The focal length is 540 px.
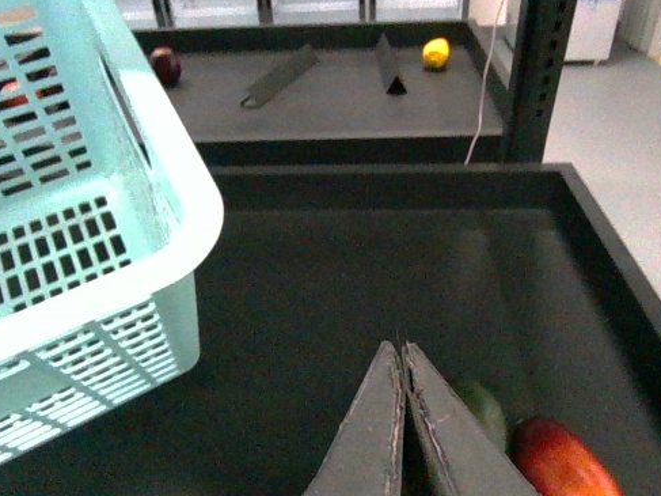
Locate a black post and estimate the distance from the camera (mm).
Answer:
(547, 31), 712 mm

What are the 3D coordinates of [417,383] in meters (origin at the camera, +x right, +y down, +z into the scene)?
(0.014, 0.021, 0.085)

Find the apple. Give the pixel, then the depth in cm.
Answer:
(572, 487), 43.2 cm

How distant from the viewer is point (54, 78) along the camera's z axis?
1.352 ft

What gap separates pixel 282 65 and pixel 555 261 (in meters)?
0.887

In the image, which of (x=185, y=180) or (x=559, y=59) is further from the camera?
(x=559, y=59)

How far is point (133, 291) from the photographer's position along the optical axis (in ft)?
0.732

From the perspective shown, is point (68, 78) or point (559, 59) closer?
point (68, 78)

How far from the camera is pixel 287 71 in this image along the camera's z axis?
1359 millimetres

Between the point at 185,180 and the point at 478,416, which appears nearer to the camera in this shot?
the point at 185,180

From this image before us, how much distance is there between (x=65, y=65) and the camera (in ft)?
1.340

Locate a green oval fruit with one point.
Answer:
[483,413]

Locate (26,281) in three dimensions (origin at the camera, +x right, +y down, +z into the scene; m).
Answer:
(-0.242, 0.027, 0.440)

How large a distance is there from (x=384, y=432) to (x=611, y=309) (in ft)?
2.135

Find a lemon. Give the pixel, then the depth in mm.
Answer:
(436,52), 1347 mm

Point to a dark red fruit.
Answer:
(166, 64)

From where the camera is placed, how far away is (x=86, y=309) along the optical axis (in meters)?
0.221

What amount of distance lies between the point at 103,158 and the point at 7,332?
292 millimetres

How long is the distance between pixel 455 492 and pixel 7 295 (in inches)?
17.88

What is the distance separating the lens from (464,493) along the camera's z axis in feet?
0.210

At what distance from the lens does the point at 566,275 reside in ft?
2.361

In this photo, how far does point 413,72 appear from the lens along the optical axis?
4.446ft
